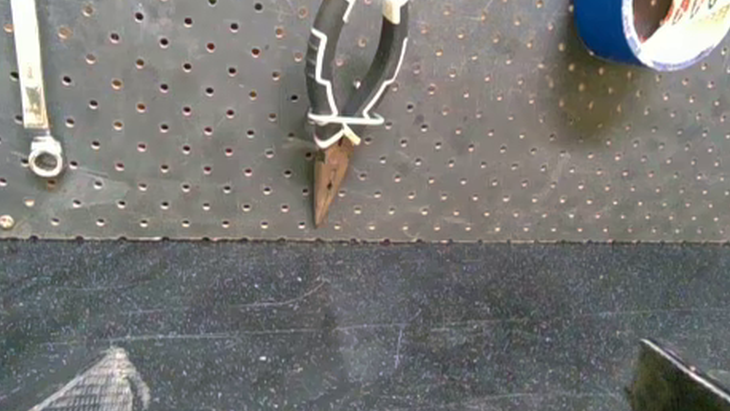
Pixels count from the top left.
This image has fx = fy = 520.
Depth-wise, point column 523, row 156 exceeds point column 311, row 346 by ninety millimetres.
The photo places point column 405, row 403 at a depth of two hundred seventy-five millimetres.
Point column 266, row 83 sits three hundred nineteen millimetres from the camera.
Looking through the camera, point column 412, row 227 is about three hundred eighty-nine millimetres away.
